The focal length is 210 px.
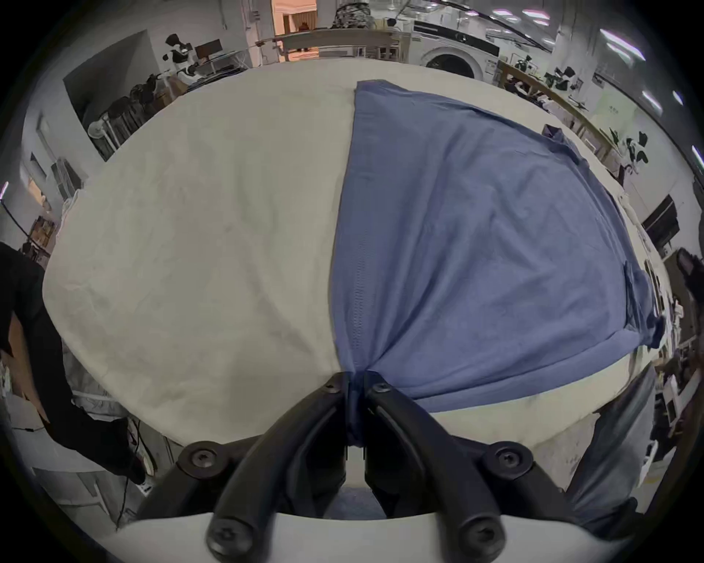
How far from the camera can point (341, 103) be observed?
9.44 inches

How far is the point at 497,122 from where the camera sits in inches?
9.77

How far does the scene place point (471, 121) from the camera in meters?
0.238
